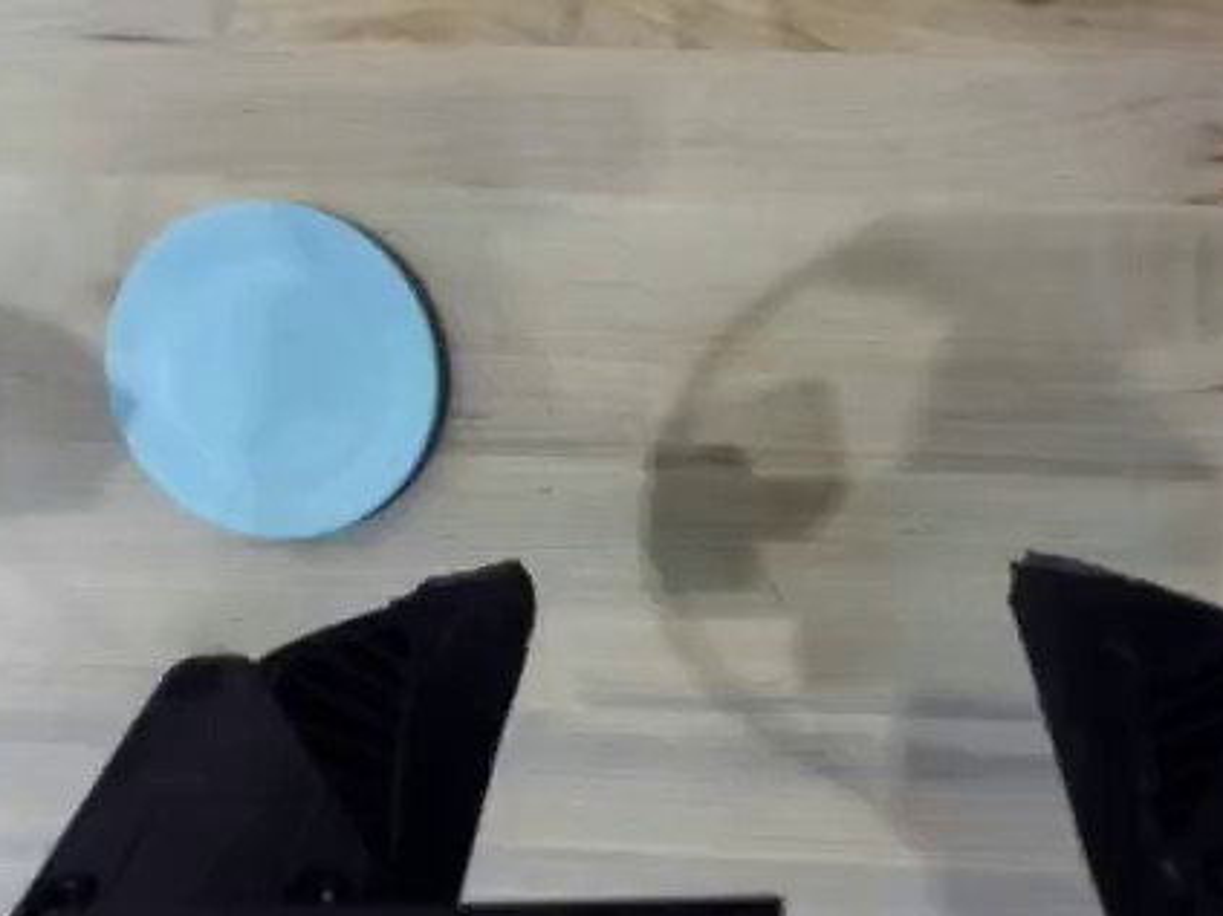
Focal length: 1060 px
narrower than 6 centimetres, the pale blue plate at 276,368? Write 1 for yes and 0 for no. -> 0
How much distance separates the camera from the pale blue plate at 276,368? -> 363 millimetres.
